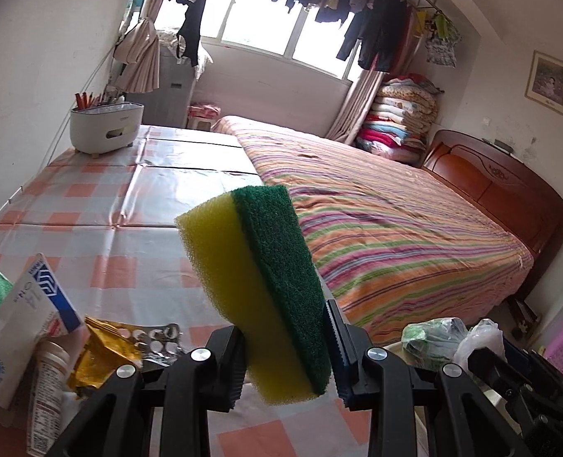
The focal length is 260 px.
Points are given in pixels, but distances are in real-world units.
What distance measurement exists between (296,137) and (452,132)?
6.259 ft

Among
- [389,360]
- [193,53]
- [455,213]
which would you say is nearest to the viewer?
[389,360]

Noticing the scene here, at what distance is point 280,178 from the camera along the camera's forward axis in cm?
68.6

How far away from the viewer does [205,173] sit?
0.56 m

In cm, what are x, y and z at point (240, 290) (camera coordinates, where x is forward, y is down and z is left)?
(8.7, 2.2, 1.4)

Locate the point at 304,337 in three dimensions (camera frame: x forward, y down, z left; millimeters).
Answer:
(89, 41, -8)

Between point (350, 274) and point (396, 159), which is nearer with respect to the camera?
point (350, 274)

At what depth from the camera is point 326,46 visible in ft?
7.62

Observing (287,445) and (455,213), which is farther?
(455,213)

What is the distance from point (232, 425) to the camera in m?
0.16

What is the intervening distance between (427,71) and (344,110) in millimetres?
1223

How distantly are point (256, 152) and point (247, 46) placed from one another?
80.13 inches

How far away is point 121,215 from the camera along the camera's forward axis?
0.34 metres

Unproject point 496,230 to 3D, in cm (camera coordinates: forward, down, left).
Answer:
(129.4, -1.1, -149.0)

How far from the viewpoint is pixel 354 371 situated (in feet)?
0.23

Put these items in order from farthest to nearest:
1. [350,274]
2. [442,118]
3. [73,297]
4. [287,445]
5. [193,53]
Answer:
[442,118] > [193,53] > [350,274] > [73,297] > [287,445]

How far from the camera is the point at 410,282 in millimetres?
420

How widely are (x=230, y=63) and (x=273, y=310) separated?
2.72 m

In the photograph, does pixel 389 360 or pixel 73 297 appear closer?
pixel 389 360

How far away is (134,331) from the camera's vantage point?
180 mm

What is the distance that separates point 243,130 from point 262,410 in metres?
1.16

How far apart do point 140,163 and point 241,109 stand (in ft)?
7.33

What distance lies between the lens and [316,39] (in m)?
2.25
